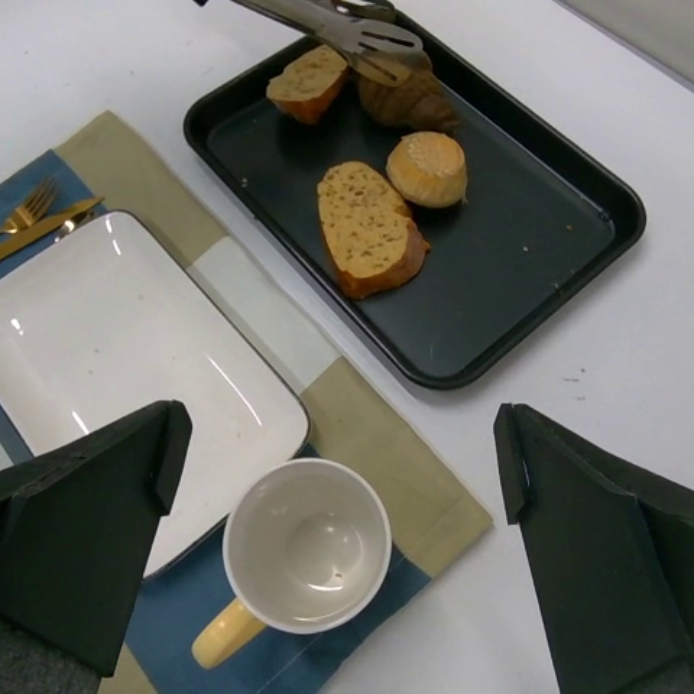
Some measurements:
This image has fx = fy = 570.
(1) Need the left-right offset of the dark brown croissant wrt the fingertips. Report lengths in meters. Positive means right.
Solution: 0.049
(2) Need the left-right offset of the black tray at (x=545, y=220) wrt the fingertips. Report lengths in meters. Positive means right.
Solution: 0.153
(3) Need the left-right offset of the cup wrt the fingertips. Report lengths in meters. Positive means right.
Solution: -0.028
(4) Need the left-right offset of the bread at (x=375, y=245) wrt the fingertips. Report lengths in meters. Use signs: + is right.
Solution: 0.014
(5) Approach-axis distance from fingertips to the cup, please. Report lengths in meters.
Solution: 0.051
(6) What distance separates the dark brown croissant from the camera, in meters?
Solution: 0.467
